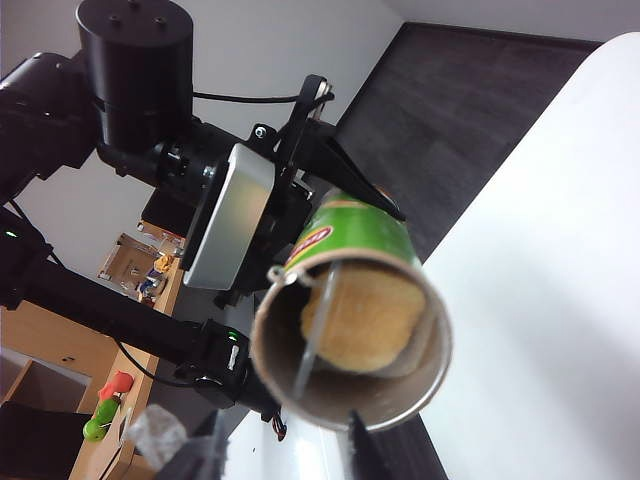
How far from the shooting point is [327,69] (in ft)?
10.490

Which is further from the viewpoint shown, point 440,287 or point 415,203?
point 415,203

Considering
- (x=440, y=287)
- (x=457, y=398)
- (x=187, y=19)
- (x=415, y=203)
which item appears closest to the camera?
(x=187, y=19)

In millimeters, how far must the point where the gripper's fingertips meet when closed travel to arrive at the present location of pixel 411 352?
104

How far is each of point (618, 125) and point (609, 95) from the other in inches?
1.99

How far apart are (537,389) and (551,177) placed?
243 millimetres

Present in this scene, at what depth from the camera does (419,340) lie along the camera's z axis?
187 millimetres

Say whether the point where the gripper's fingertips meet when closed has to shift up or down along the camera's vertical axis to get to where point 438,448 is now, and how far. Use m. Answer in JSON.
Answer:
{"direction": "down", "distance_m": 0.178}

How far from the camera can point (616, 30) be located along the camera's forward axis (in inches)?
54.54

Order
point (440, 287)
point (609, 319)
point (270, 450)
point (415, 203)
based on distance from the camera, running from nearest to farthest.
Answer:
point (609, 319), point (440, 287), point (270, 450), point (415, 203)

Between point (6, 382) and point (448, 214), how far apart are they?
410.3 centimetres

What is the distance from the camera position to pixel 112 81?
264mm

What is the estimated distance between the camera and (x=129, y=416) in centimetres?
176.7

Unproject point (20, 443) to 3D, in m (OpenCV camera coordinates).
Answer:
(-1.656, 1.112, 2.458)

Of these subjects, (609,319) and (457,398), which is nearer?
(609,319)

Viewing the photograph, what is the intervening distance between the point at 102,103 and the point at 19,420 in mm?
3016

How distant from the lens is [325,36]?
10.125 feet

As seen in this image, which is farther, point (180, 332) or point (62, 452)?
point (62, 452)

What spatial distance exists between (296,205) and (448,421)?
30.4 cm

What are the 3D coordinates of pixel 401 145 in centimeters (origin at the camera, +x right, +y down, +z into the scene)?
(43.2, -53.1, 259.4)

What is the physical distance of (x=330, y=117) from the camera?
3.362m

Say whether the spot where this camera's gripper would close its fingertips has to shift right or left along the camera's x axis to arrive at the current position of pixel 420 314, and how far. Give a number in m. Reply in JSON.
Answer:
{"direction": "right", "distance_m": 0.048}

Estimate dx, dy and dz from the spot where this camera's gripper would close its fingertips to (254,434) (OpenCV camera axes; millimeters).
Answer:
(-116, 306, 703)

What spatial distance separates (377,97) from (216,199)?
3257 millimetres

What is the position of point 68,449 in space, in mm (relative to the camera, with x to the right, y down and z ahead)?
(-1482, 1215, 2624)

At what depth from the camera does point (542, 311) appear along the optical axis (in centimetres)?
44.3

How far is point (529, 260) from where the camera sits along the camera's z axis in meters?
0.488
